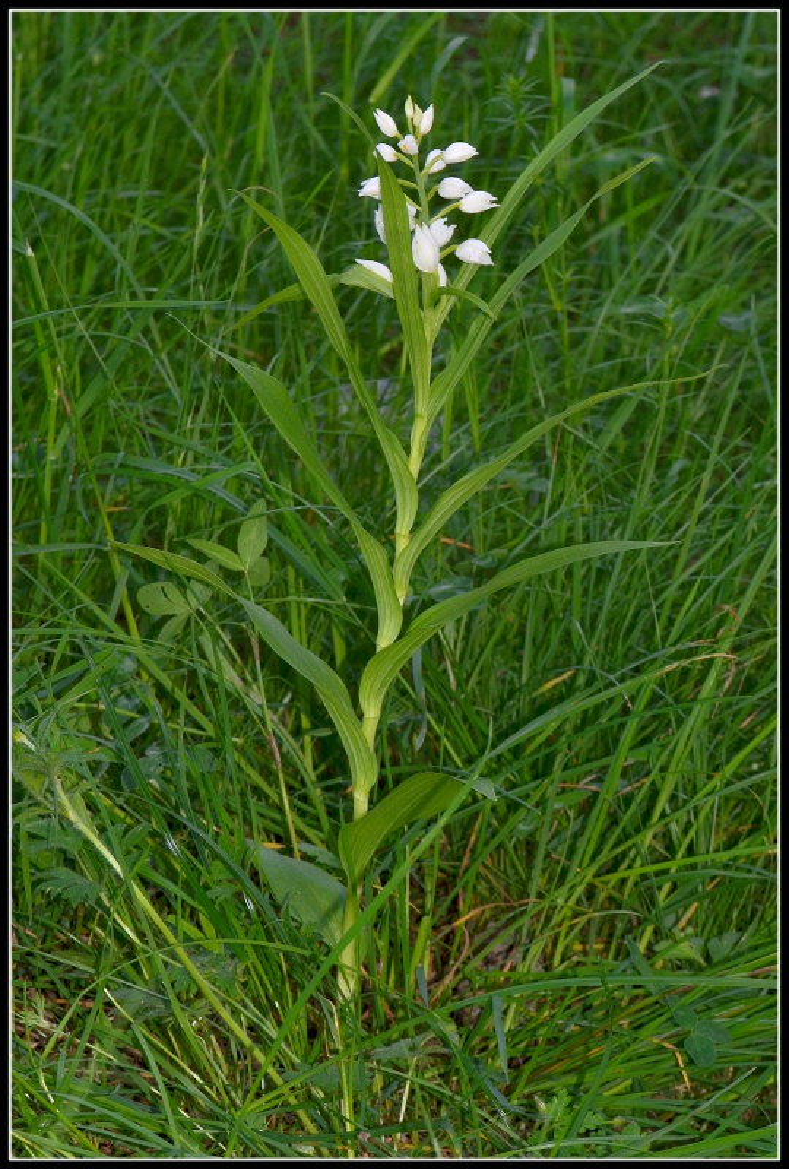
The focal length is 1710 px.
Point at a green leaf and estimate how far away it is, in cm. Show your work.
Location: (344, 349)
Edges: (241, 192), (411, 525)
Size in pixels = sqrt((411 - 241)^2 + (525 - 192)^2) = 374 px
Physical size: about 14.3 cm
Depth = focal length * physical size / size in pixels = 1710 * 14.3 / 374 = 65.4 cm
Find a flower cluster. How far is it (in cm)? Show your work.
Location: (424, 193)
Edges: (408, 98), (444, 285)
Size in pixels = sqrt((444 - 408)^2 + (285 - 98)^2) = 190 px
Physical size: about 7.2 cm
Depth = focal length * physical size / size in pixels = 1710 * 7.2 / 190 = 64.8 cm
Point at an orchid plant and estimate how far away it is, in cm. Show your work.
Location: (414, 534)
Edges: (341, 987), (428, 110)
Size in pixels = sqrt((428 - 341)^2 + (987 - 110)^2) = 881 px
Physical size: about 34.5 cm
Depth = focal length * physical size / size in pixels = 1710 * 34.5 / 881 = 67.0 cm
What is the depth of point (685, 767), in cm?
79.9
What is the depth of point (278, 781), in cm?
80.8
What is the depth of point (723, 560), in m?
0.888
